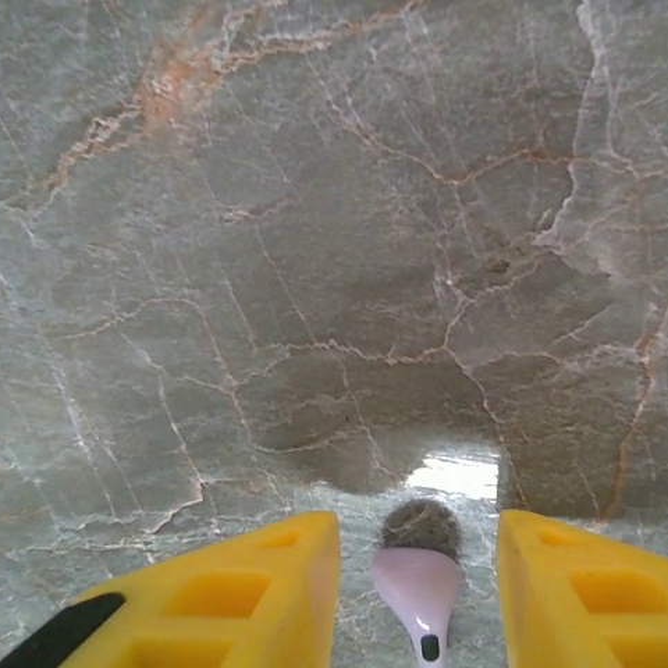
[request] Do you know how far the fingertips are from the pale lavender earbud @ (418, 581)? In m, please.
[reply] 0.013 metres
